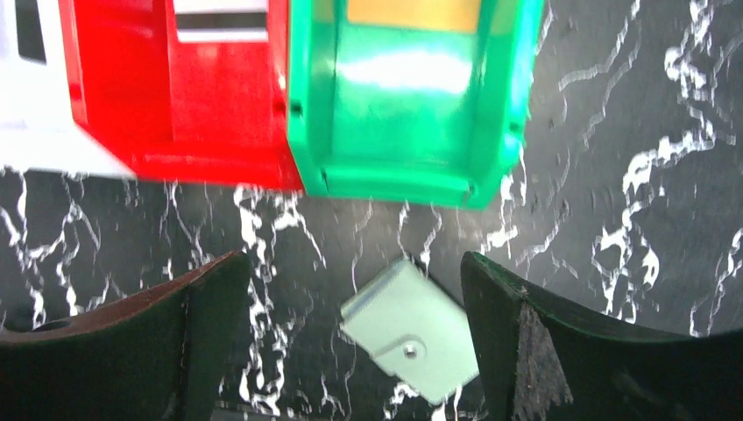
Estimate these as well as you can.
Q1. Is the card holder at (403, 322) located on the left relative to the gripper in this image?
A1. No.

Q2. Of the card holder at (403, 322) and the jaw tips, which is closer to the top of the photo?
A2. The jaw tips.

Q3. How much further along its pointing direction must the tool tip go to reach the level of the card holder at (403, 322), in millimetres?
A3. Approx. 42 mm.

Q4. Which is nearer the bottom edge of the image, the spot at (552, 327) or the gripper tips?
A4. The spot at (552, 327).

